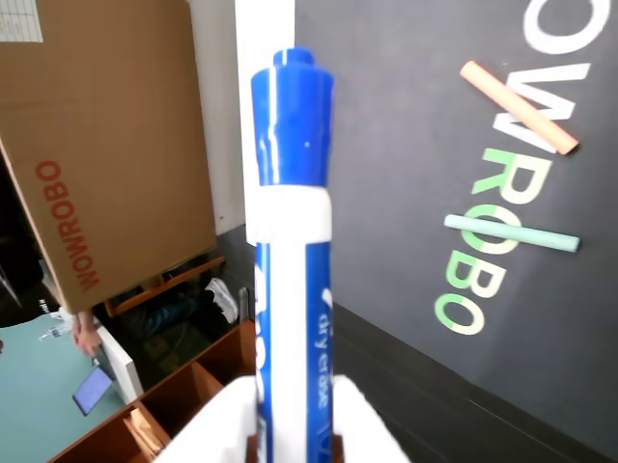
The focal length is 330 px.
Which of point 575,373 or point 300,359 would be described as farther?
point 575,373

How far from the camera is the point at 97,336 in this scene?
144.6 centimetres

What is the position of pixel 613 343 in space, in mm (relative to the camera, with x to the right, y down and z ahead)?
(205, 72, 221)

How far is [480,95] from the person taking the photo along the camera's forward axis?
0.22m

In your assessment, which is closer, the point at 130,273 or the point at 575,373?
the point at 575,373

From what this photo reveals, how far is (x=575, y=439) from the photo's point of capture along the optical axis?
0.26 metres

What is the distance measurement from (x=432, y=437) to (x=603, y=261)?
4.823ft

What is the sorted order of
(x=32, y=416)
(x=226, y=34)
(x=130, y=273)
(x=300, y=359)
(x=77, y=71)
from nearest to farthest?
1. (x=300, y=359)
2. (x=77, y=71)
3. (x=226, y=34)
4. (x=130, y=273)
5. (x=32, y=416)

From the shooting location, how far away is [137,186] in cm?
42.7

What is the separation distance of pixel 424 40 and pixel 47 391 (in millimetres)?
2165

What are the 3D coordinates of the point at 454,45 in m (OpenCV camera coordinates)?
(0.096, -0.125, 0.220)

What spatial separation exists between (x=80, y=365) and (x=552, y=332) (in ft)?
6.94

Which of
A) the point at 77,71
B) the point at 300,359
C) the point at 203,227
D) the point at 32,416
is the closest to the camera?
the point at 300,359

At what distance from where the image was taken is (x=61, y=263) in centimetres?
39.1

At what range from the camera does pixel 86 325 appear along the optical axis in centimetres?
141.9

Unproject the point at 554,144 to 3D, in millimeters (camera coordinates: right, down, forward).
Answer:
(146, -54, 198)

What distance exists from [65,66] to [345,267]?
1.136 feet

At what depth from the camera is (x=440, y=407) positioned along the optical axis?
1.30m

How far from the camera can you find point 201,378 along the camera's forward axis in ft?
5.44

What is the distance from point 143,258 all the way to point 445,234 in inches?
15.59

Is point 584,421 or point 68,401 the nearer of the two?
point 584,421

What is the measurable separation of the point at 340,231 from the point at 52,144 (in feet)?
1.01

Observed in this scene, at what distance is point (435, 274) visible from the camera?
0.29 metres
